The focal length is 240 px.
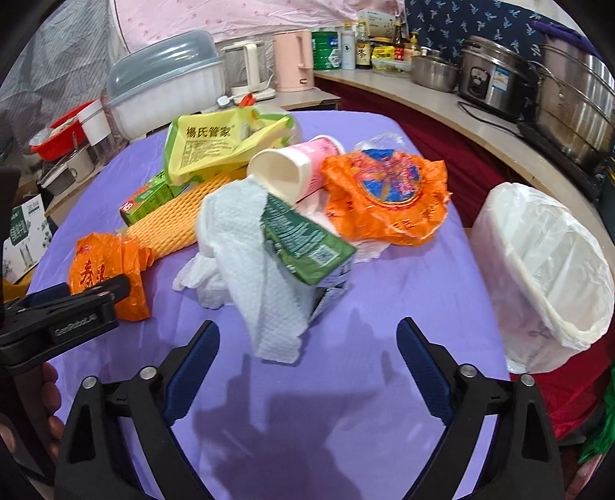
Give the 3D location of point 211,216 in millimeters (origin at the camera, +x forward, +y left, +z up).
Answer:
(167, 73, 32)

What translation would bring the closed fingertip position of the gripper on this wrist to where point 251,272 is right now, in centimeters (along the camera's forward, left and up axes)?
(2.0, 3.8, 2.7)

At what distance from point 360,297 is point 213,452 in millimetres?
161

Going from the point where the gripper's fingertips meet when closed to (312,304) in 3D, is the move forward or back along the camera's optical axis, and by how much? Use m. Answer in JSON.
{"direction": "forward", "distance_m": 0.022}

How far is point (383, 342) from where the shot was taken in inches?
6.28

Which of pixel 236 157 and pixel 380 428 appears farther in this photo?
pixel 236 157

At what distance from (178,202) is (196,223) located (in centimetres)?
6.9

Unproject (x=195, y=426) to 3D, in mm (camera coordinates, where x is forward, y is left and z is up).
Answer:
(120, 79, -116)

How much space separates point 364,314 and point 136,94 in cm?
78.2

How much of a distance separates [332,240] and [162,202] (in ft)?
0.765

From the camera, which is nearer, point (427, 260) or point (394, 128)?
point (427, 260)

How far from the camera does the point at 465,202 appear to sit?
0.511 metres

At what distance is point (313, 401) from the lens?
0.136 m

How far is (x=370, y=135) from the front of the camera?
363mm

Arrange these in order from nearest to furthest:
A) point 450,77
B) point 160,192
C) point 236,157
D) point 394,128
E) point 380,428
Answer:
point 380,428
point 236,157
point 160,192
point 394,128
point 450,77

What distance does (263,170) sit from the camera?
0.635 ft

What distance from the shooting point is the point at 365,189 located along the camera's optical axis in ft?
0.637

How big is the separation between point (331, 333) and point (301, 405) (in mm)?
56

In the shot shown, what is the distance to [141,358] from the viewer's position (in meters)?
0.147

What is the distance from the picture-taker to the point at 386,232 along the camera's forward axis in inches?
7.07

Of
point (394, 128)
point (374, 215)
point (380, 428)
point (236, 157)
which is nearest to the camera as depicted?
point (380, 428)

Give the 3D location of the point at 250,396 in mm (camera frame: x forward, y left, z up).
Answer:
(137, 39, -92)

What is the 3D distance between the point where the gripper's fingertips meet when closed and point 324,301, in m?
0.034

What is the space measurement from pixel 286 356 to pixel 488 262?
222 millimetres

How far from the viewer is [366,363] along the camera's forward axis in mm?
151

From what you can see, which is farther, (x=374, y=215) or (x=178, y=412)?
(x=374, y=215)

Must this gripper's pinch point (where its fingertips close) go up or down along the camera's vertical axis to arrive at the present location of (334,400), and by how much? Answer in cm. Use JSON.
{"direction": "down", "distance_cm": 5.6}
